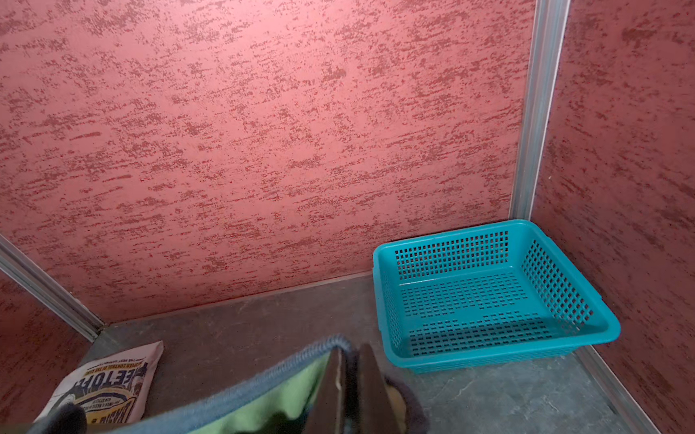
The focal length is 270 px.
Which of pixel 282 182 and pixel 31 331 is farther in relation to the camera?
pixel 31 331

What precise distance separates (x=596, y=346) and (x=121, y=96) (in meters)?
0.958

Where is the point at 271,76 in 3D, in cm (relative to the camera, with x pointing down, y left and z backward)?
(-22.9, 13.1, -46.6)

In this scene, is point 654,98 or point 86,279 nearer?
point 654,98

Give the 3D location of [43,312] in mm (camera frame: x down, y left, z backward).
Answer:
(232, 787, -711)

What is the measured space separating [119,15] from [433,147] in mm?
570

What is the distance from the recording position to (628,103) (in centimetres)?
36.2

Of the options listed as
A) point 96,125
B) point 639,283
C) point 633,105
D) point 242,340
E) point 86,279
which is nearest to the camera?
point 633,105

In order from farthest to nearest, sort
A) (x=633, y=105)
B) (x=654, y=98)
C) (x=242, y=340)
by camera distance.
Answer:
1. (x=242, y=340)
2. (x=633, y=105)
3. (x=654, y=98)

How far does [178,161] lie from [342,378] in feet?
1.949

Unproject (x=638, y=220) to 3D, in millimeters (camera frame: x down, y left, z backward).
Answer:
(3, -411, -385)

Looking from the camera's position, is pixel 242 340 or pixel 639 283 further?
pixel 242 340

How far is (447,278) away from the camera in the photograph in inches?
25.72

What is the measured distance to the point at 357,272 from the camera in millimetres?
739

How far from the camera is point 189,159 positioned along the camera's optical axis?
543 mm

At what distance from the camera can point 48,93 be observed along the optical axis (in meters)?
0.463

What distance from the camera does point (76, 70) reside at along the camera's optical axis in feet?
1.457

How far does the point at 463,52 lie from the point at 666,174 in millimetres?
320

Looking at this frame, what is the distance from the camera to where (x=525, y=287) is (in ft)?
1.936

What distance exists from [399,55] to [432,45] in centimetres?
5.6

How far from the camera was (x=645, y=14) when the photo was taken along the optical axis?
0.317m

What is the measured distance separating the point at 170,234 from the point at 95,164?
0.635ft

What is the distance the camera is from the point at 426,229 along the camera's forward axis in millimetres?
682
